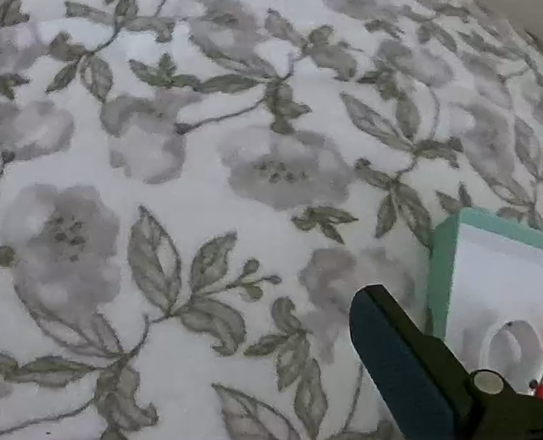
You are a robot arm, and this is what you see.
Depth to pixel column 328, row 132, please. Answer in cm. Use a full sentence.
The estimated depth of pixel column 328, row 132 from the camera is 27.5 centimetres.
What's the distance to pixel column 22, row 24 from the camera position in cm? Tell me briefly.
Pixel column 22, row 24 is at a depth of 25.0 centimetres.
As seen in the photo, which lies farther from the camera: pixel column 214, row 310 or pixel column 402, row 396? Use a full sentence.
Checking pixel column 214, row 310 against pixel column 402, row 396, the farther from the camera turns out to be pixel column 214, row 310.
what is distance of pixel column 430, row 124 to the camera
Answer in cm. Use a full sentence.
The distance between the lens and pixel column 430, row 124 is 30.1 centimetres.
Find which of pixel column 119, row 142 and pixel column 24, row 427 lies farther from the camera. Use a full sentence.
Between pixel column 119, row 142 and pixel column 24, row 427, the one lying at greater depth is pixel column 119, row 142.
